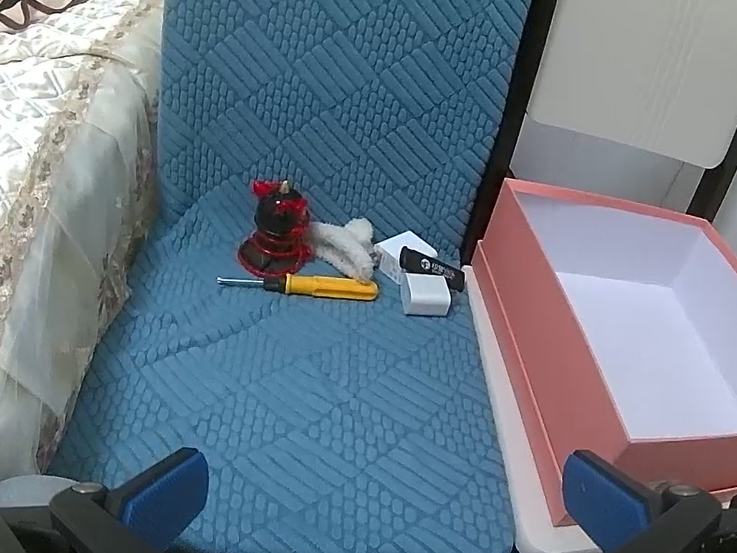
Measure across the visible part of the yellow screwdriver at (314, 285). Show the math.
Physical size ≈ 16.7 cm
Edge pixels: (217, 278), (378, 291)
Apparent size = √((378 - 217)² + (291 - 278)²) = 162 px
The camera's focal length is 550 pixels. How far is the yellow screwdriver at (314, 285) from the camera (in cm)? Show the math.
Depth = focal length × physical size / apparent size = 550 × 16.7 / 162 = 56.7 cm
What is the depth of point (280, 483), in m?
0.408
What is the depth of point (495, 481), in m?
0.444
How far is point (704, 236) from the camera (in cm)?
63.6
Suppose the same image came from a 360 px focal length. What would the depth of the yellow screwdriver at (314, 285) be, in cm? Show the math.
Depth = focal length × physical size / apparent size = 360 × 16.7 / 162 = 37.1 cm
